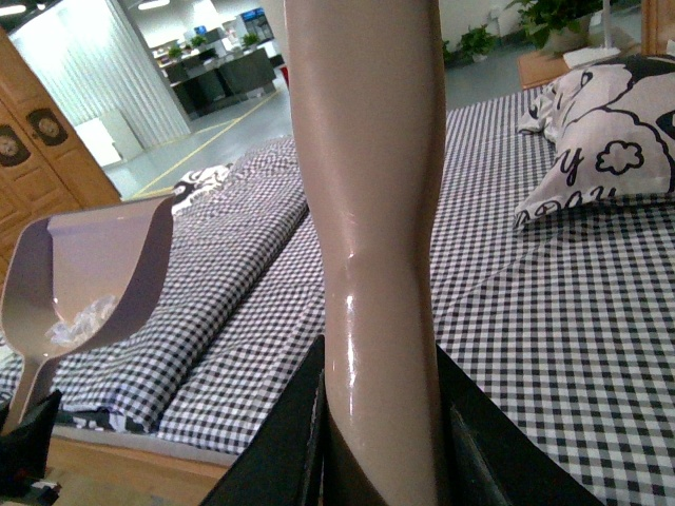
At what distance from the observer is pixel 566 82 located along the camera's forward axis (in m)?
0.991

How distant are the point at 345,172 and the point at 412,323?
0.115ft

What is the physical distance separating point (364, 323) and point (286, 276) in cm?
100.0

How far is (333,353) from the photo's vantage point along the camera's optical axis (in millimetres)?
82

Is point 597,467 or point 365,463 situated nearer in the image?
point 365,463

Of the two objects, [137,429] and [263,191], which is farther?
[263,191]

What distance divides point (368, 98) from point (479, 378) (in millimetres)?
603

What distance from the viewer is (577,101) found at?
88.9 centimetres

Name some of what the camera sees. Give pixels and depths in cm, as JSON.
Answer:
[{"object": "beige brush handle", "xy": [370, 158], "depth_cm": 9.0}]

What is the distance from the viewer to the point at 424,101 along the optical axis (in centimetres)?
9.3

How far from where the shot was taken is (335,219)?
91 millimetres

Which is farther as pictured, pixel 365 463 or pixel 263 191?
pixel 263 191

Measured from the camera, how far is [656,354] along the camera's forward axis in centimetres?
55.2

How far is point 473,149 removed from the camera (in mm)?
1278

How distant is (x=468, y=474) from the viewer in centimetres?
6.8

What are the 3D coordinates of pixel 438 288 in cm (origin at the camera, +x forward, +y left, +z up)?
(81.9, -19.6, -6.0)

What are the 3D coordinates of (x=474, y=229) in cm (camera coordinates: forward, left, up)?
(93.8, -30.5, 6.3)

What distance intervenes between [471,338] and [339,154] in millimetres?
652
